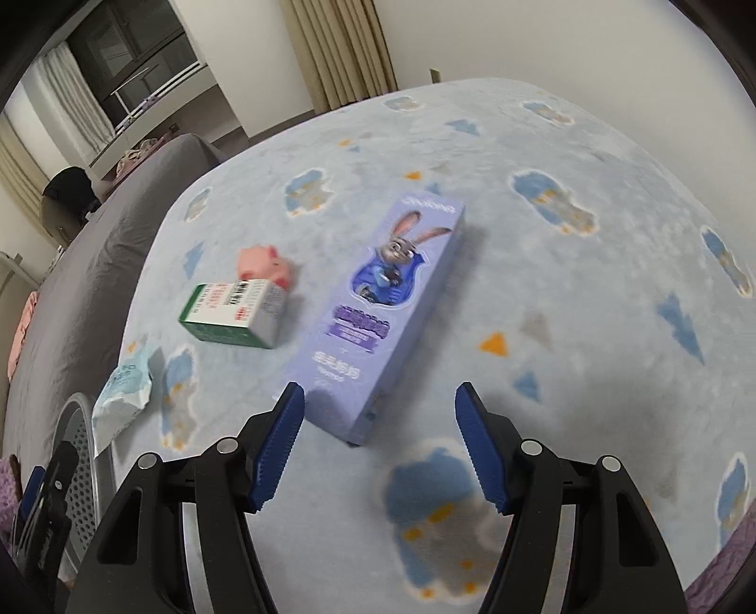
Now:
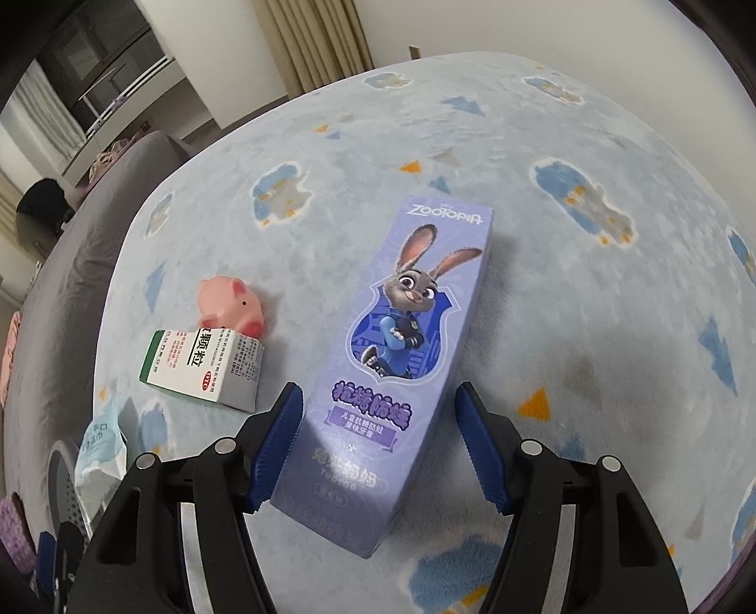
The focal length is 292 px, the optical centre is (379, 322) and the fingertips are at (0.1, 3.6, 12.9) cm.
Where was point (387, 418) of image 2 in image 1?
[371, 330]
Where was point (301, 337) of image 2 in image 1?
[317, 294]
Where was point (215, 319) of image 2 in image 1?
[251, 273]
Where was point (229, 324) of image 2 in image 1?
[263, 276]
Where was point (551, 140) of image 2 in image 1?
[534, 155]
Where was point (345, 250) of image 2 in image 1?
[356, 234]
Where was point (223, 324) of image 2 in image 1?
[258, 276]
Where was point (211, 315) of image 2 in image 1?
[248, 270]
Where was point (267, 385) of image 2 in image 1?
[286, 327]
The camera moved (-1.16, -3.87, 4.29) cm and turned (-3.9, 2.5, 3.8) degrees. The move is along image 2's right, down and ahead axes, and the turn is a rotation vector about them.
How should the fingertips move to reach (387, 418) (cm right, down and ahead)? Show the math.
Match in image 1: (371, 330)
Lens distortion: small
With the camera's turn undone = (371, 330) rotated by (3.9, -2.5, -3.8) degrees = (358, 311)
Parallax in y = 311 - 418 = -107 px
Pixels from centre = 311 - 322 = -11 px
Depth = (focal length * move down - pixels from centre * move ahead) / parallax = (292 * (-3.87) - (-11) * 4.29) / (-107) = (-1130.04 - (-47.19)) / (-107) = -1082.85 / (-107) = 10.1 cm
Right of the camera ~ 0.3 cm
Down from the camera ~ 3.5 cm
From the fingertips = (right, down, depth) - fingertips = (0.3, 3.5, 10.1) - (0.1, 3.6, 12.9) = (0.2, -0.1, -2.8) cm
If I closed now, would that point be between the fingertips? maybe
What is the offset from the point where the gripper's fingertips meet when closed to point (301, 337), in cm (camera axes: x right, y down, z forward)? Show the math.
Match in image 1: (317, 294)
Lens distortion: small
With the camera's turn undone = (317, 294) rotated by (3.9, -2.5, -3.8) degrees = (301, 278)
Parallax in y = 278 - 337 = -59 px
Pixels from centre = 278 - 322 = -44 px
Depth = (focal length * move down - pixels from centre * move ahead) / parallax = (292 * (-3.87) - (-44) * 4.29) / (-59) = (-1130.04 - (-188.76)) / (-59) = -941.28 / (-59) = 16.0 cm
Right of the camera ~ -4.4 cm
Down from the camera ~ 0.9 cm
From the fingertips = (right, down, depth) - fingertips = (-4.4, 0.9, 16.0) - (0.1, 3.6, 12.9) = (-4.5, -2.7, 3.1) cm
If I closed now, would that point be between the fingertips? no
